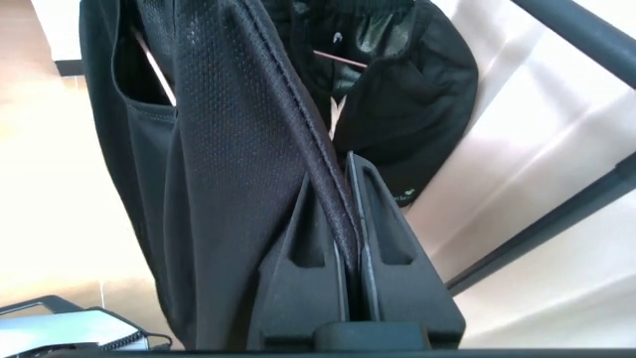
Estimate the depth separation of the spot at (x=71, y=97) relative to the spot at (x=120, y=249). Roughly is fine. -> 28 cm.
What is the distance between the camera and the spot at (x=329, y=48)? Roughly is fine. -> 53 cm.
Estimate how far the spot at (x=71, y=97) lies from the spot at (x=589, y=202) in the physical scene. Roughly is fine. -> 175 cm.
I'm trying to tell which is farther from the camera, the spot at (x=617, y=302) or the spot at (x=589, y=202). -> The spot at (x=617, y=302).
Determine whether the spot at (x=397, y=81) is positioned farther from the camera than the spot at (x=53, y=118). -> No.
